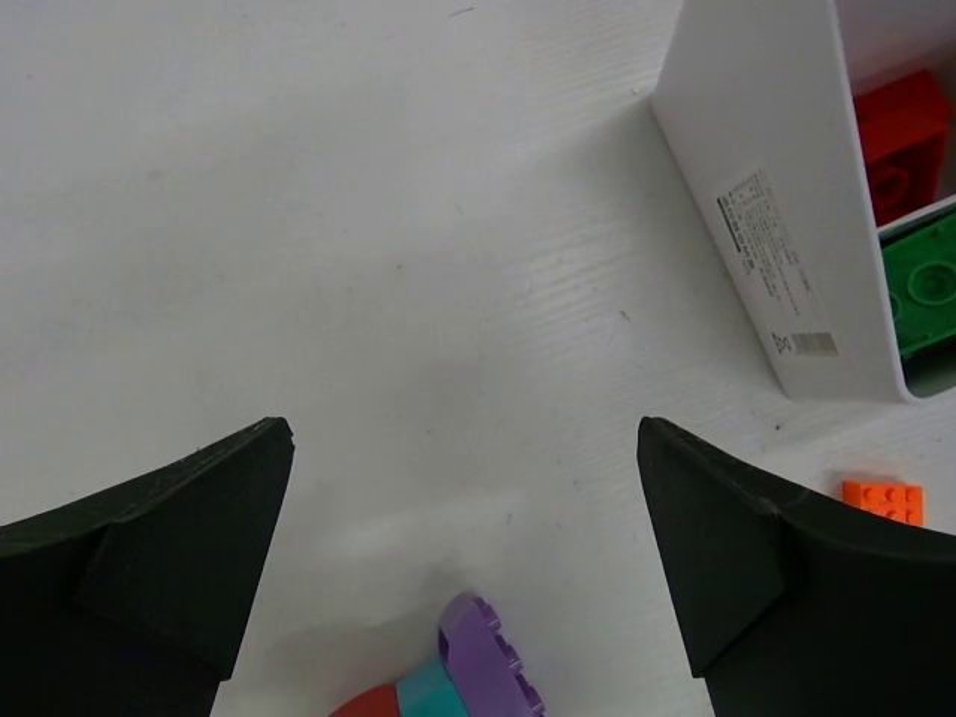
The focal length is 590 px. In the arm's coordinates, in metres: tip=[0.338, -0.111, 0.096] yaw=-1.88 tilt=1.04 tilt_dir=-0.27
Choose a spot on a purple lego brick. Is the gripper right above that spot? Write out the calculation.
Purple lego brick: pixel (483, 665)
Spot straight below the gripper: (482, 437)
Offset right in the image ~ 0.001 m
Offset up in the image ~ -0.076 m
Image right, in the arm's axes = (cos(yaw), sin(yaw)) = (cos(-1.88), sin(-1.88)) = (-0.304, -0.953)
Image up, in the arm's axes = (-sin(yaw), cos(yaw)) = (0.953, -0.304)
Move = offset right * image right + offset up * image up = 0.001 * (-0.304, -0.953) + (-0.076) * (0.953, -0.304) = (-0.073, 0.022) m
Target = tip + move = (0.338, -0.111) + (-0.073, 0.022) = (0.265, -0.089) m
Distance to move = sqrt((-0.073)**2 + 0.022**2) = 0.076 m
Lined up (within 0.02 m)? 0.076 >= 0.02, so no
